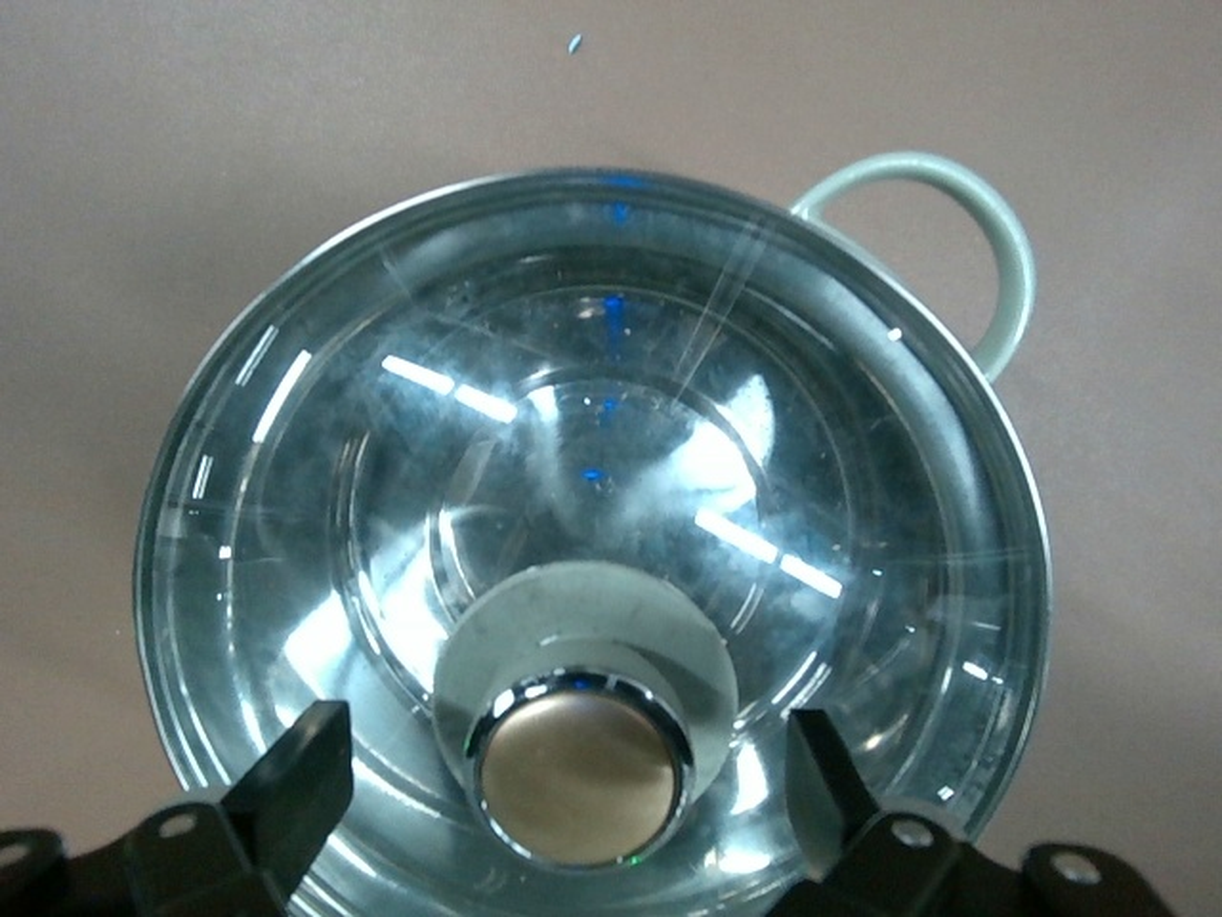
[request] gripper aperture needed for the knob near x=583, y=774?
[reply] 4.0 cm
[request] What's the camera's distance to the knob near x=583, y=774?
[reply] 13.5 cm
